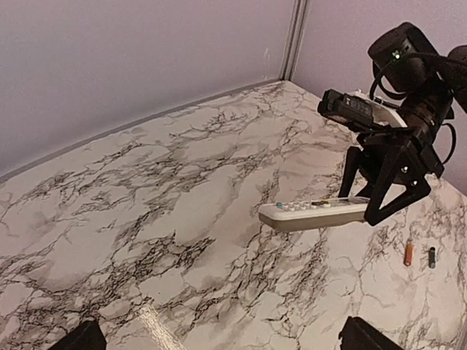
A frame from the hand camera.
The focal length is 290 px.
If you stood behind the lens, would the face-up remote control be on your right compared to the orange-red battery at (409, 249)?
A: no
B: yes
A
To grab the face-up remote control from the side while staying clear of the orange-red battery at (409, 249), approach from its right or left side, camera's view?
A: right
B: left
B
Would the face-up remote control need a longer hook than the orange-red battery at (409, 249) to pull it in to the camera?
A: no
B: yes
A
